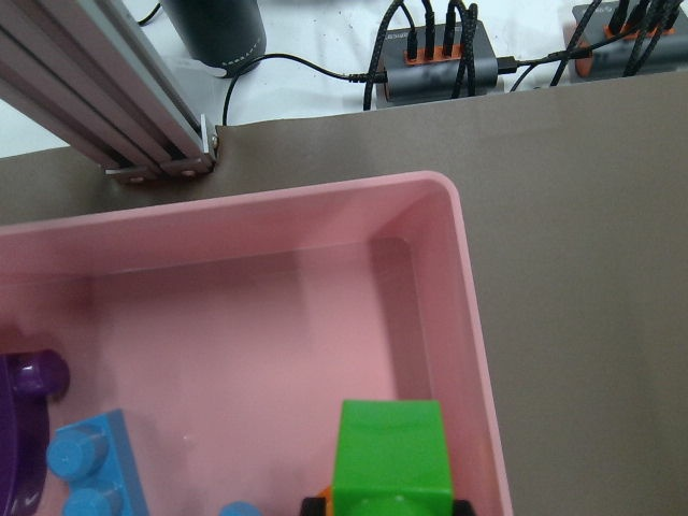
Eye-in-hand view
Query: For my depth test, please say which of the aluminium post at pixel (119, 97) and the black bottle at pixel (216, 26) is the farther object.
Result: The black bottle.
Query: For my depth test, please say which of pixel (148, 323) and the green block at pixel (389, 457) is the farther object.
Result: Pixel (148, 323).
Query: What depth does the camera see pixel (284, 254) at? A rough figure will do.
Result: Around 13 in.
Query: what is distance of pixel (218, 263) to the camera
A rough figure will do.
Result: Around 13 in.
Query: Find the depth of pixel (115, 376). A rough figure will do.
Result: Around 12 in.
